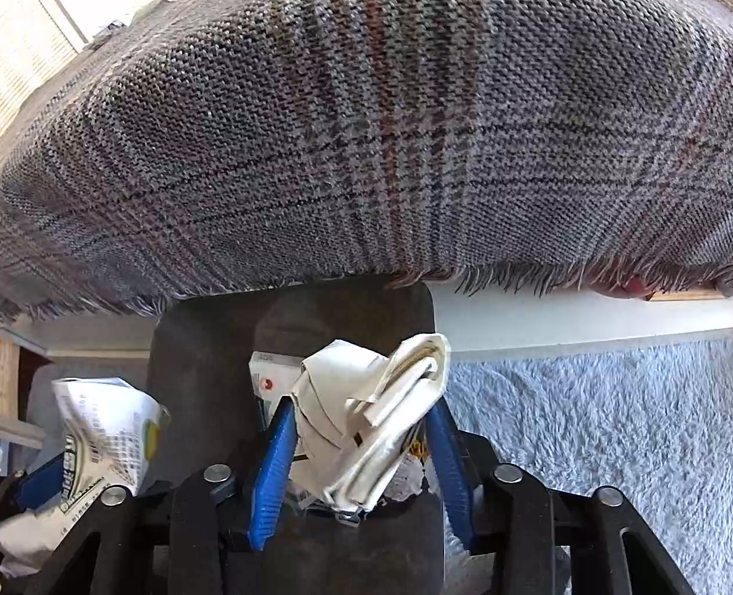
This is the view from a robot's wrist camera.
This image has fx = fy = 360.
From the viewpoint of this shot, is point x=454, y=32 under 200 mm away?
yep
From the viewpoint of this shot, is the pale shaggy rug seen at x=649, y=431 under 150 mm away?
nope
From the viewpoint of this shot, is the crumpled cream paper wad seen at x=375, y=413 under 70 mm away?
nope
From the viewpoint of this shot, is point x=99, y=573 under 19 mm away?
nope
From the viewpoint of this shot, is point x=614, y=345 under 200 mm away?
nope
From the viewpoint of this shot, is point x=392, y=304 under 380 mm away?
yep
